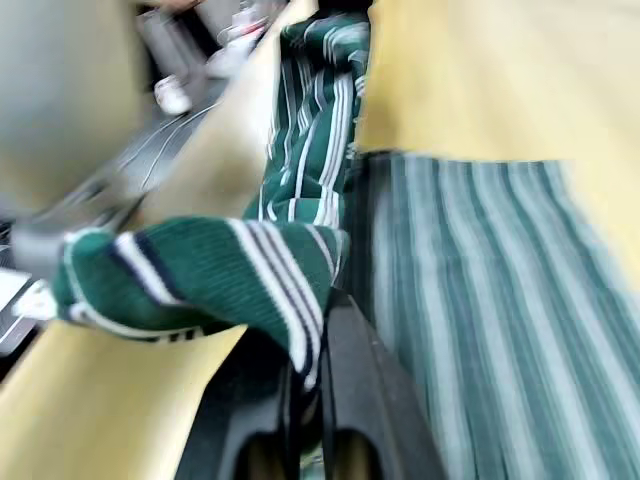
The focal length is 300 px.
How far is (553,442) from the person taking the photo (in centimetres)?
15.7

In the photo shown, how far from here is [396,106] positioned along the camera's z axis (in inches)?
14.31

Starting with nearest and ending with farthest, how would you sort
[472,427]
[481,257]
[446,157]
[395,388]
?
[395,388], [472,427], [481,257], [446,157]

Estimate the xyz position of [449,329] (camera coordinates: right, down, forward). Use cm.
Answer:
(8.3, 4.6, 19.5)

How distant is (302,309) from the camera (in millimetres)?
64

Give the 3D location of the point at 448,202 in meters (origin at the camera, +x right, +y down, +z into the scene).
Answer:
(0.110, -0.048, 0.261)

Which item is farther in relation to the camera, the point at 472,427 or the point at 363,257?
the point at 363,257

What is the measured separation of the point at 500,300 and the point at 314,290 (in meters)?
0.184

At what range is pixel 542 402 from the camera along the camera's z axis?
168 millimetres

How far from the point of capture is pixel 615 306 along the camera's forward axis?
0.643ft

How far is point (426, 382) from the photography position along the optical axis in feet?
0.583

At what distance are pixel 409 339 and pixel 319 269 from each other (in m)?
0.143

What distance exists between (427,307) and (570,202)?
0.539ft

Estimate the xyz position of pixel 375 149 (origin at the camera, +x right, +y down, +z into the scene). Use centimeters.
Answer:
(5.6, -11.2, 31.1)

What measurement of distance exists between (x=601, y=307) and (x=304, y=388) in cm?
23.0

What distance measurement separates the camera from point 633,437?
153mm

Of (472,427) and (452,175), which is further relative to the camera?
(452,175)

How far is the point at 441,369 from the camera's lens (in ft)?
0.595

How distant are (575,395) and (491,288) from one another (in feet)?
0.242

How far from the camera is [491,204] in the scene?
10.07 inches

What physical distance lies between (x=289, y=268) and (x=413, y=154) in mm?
277

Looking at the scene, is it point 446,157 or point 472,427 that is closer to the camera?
point 472,427

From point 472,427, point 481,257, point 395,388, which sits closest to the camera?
point 395,388
